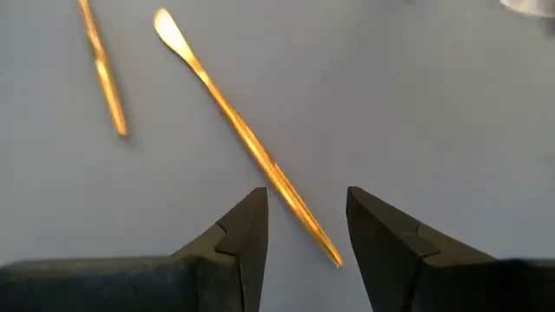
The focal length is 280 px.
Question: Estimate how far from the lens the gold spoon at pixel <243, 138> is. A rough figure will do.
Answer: 17 centimeters.

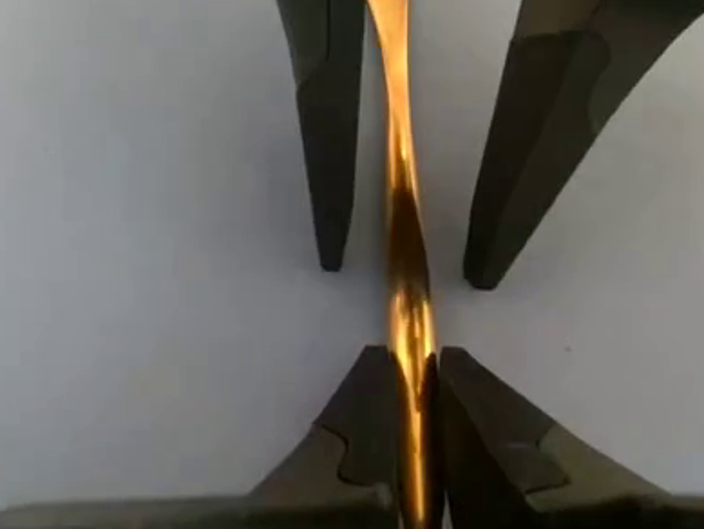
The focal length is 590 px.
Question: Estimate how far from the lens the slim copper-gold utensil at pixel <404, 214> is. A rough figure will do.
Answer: 13 centimeters.

